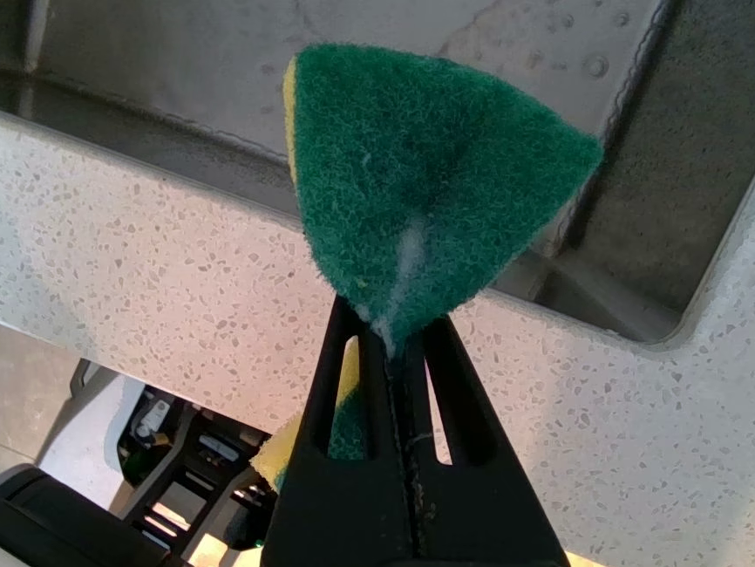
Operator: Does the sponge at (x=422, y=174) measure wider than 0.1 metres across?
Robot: no
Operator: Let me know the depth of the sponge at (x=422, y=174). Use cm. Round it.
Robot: About 10 centimetres from the camera.
